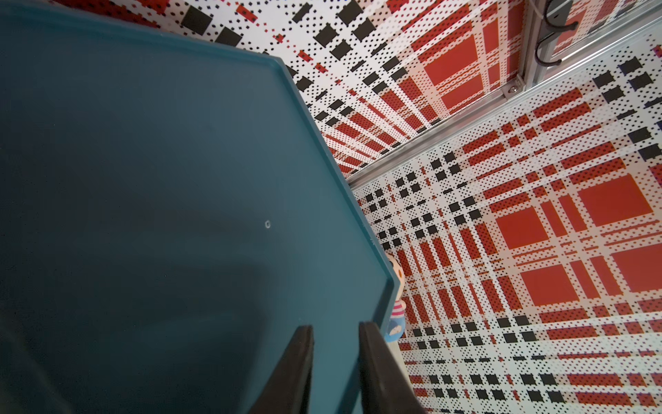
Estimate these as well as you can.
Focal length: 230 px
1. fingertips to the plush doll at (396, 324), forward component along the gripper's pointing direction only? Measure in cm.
Around 25.8 cm.
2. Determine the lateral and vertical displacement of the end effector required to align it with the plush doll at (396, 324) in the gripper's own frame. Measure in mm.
Right: 132 mm, down: 331 mm.
